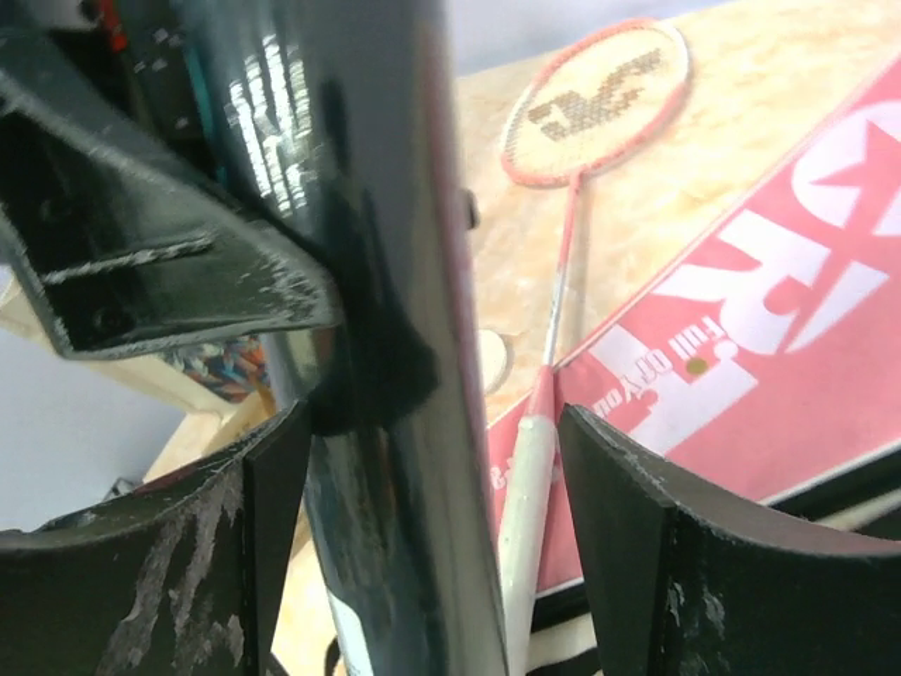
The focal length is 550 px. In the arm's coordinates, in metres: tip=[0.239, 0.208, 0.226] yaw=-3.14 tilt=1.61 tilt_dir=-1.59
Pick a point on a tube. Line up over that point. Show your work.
Tube: at (380, 282)
Going straight down, the gripper lands at: (436, 417)
Offset right in the image ~ 0.010 m (measured parallel to the ground, though from here the point appears left of the landing spot)
Offset up in the image ~ 0.014 m
Image right, in the arm's axes = (cos(yaw), sin(yaw)) = (cos(-3.14), sin(-3.14)) = (-1.000, -0.002)
Image up, in the arm's axes = (-sin(yaw), cos(yaw)) = (0.002, -1.000)
Move = offset right * image right + offset up * image up = 0.010 * (-1.000, -0.002) + 0.014 * (0.002, -1.000) = (-0.010, -0.014) m
New position = tip + move = (0.239, 0.208) + (-0.010, -0.014) = (0.229, 0.194) m
Distance to move = sqrt((-0.010)**2 + (-0.014)**2) = 0.017 m
Lined up already (within 0.02 m)? 0.017 < 0.02, so yes
